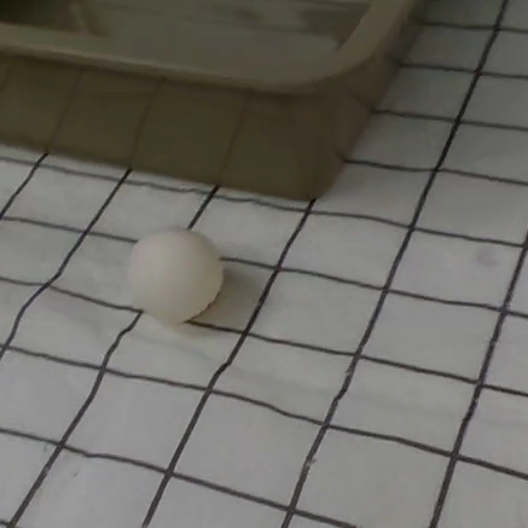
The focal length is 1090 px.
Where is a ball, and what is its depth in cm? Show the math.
Pixel: (173, 272)
Opposite edges: (132, 251), (217, 298)
Apparent size = sqrt((217 - 132)^2 + (298 - 251)^2) = 97 px
Real size ≈ 3.9 cm
Distance = focal length * real size / apparent size = 1090 * 3.9 / 97 = 43.8 cm
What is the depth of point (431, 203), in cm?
48.6
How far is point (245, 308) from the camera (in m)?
0.46
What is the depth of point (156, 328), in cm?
46.1
